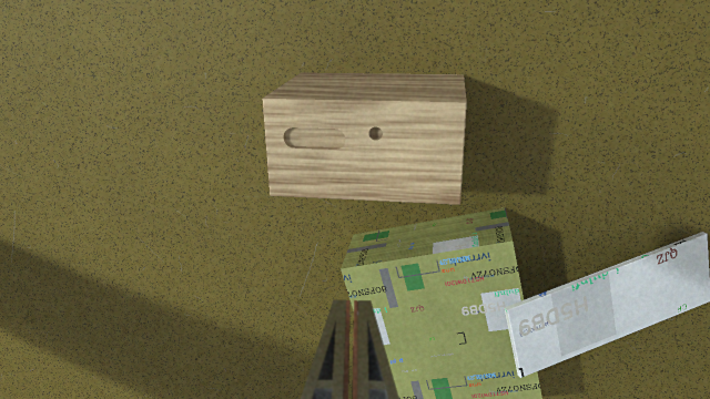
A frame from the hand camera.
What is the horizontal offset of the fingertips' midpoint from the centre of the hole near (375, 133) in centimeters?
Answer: approximately 1.9 cm
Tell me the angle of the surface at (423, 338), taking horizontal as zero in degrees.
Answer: approximately 0 degrees
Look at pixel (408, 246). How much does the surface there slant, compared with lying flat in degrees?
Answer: approximately 90 degrees
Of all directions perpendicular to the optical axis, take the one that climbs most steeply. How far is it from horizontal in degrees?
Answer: approximately 24 degrees
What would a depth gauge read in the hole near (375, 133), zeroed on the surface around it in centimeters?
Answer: approximately 0.5 cm
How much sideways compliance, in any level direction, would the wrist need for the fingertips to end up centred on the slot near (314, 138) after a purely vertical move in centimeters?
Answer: approximately 4.2 cm
